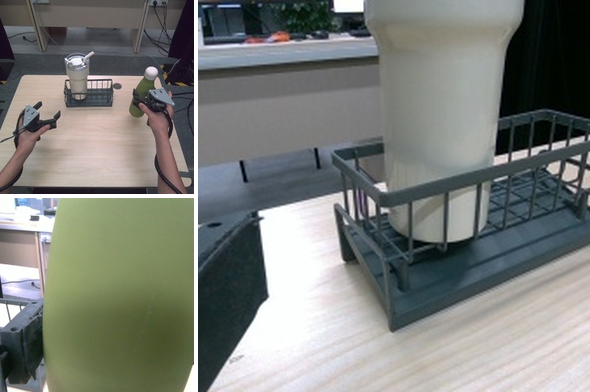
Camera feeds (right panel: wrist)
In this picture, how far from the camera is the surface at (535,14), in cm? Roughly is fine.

138 cm or so.

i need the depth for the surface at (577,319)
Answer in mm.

Somewhere near 259 mm.

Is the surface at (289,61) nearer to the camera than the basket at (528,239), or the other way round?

Going with the basket at (528,239).

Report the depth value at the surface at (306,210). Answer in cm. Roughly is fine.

Maybe 43 cm.

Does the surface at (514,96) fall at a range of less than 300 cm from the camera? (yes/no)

yes

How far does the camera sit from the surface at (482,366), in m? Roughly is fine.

Maybe 0.23 m.

